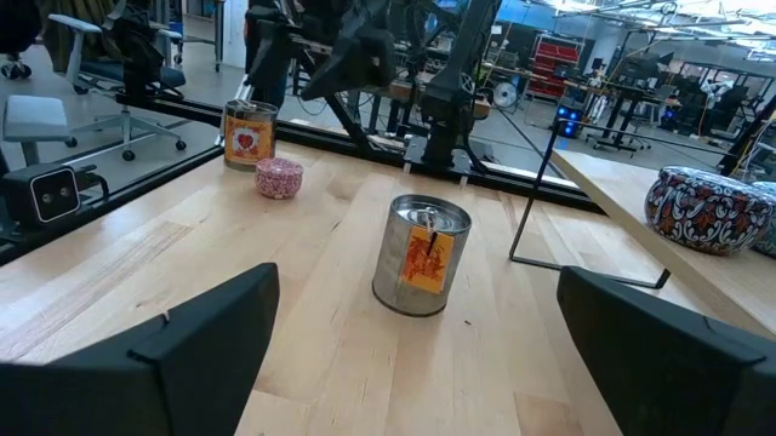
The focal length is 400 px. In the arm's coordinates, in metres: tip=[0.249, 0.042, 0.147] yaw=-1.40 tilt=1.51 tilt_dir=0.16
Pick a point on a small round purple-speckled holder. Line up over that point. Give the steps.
Small round purple-speckled holder: pixel (279, 171)
Spot straight below the gripper: below the image
Offset right in the image ≈ -0.129 m
Offset up in the image ≈ 0.399 m
Image right, in the arm's axes = (cos(yaw), sin(yaw)) = (cos(-1.40), sin(-1.40)) = (0.170, -0.985)
Image up, in the arm's axes = (-sin(yaw), cos(yaw)) = (0.985, 0.170)
Move = offset right × image right + offset up × image up = -0.129 × (0.170, -0.985) + 0.399 × (0.985, 0.170) = (0.371, 0.195) m
Goal = tip + move = (0.249, 0.042) + (0.371, 0.195) = (0.620, 0.237) m
Distance to move = √(0.371² + 0.195²) = 0.419 m
Lined up before moving (within 0.02 m)? 0.419 ≥ 0.02, so no
